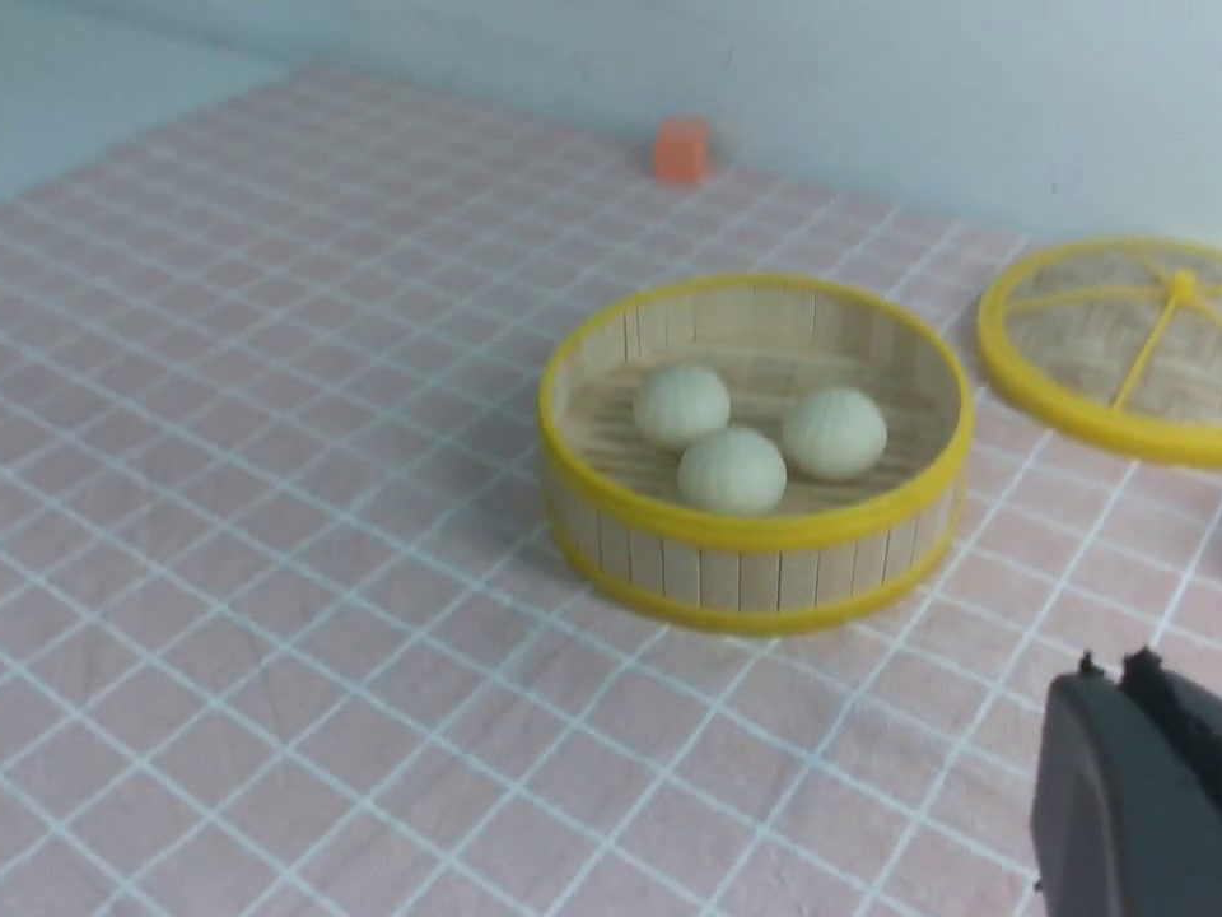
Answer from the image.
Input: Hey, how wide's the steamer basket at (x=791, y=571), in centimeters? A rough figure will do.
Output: It's about 20 centimeters across.
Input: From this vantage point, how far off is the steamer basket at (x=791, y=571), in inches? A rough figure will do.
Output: It's 21 inches away.
